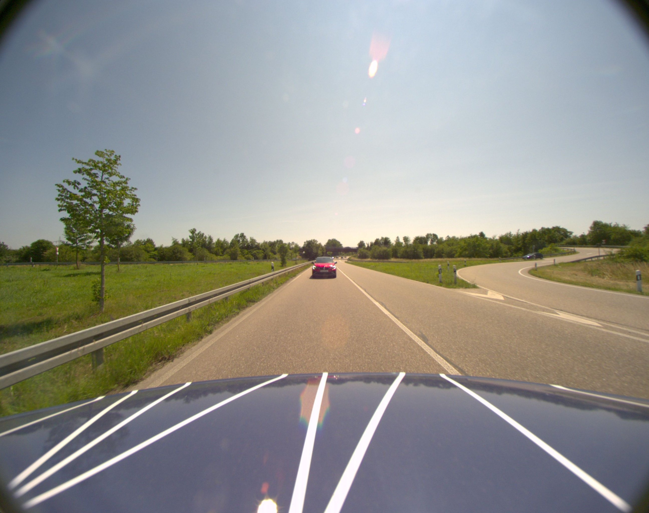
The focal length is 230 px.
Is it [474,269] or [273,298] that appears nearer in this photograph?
[273,298]

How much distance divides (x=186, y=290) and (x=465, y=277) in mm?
18329

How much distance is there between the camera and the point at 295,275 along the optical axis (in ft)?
61.7

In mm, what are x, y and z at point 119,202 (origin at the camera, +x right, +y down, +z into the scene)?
(-5920, -1627, 6527)

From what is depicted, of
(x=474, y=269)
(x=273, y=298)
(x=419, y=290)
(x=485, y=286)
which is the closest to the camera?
(x=273, y=298)

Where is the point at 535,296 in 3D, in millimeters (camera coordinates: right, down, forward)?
(8363, 1494, 9067)

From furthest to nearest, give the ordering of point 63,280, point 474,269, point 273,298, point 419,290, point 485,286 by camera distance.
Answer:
point 474,269 > point 63,280 > point 485,286 > point 419,290 > point 273,298

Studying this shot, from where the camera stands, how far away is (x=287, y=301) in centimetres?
870

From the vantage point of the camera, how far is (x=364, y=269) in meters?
28.5

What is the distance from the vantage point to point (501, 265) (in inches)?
1336

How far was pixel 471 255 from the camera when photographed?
64478 millimetres

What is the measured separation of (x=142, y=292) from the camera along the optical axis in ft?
35.8

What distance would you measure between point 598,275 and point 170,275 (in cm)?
3468

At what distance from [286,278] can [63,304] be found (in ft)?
34.7

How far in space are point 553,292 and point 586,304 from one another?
3.33 meters

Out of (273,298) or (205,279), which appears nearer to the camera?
(273,298)

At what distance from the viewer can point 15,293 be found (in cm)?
1023

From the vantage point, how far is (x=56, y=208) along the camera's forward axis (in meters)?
6.18

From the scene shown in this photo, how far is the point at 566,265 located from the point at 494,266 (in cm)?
1193

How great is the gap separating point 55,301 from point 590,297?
20.9m

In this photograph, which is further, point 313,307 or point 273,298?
point 273,298

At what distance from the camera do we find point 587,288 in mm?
12336

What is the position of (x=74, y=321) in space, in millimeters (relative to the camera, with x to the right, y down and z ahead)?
(-6731, 1675, 6097)
